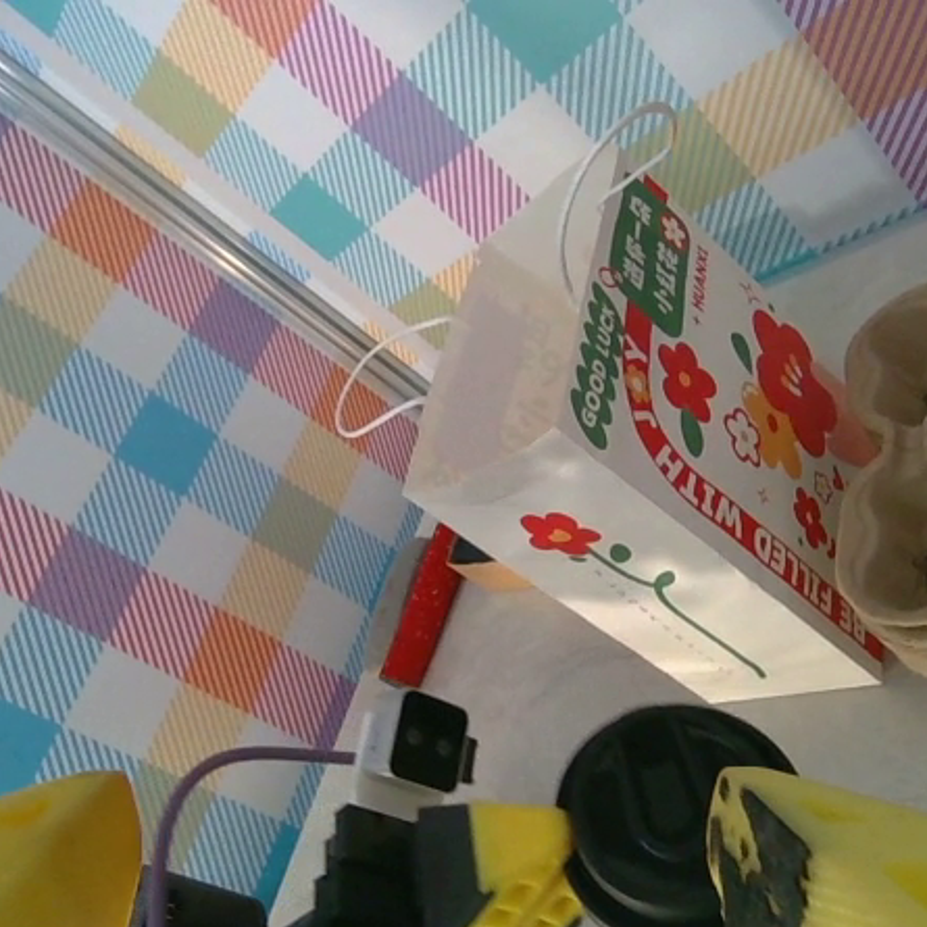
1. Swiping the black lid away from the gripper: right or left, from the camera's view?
right
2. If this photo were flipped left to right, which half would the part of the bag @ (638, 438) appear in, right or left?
left
